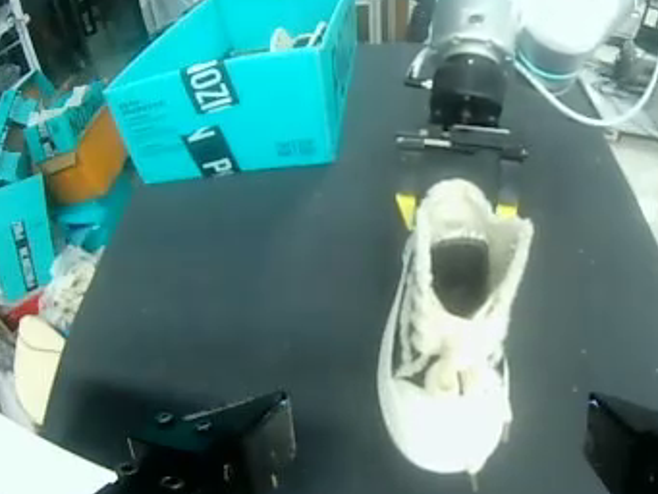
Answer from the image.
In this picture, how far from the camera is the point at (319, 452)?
29.1 cm
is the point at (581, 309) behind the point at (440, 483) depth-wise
yes
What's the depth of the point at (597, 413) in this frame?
8.1 cm
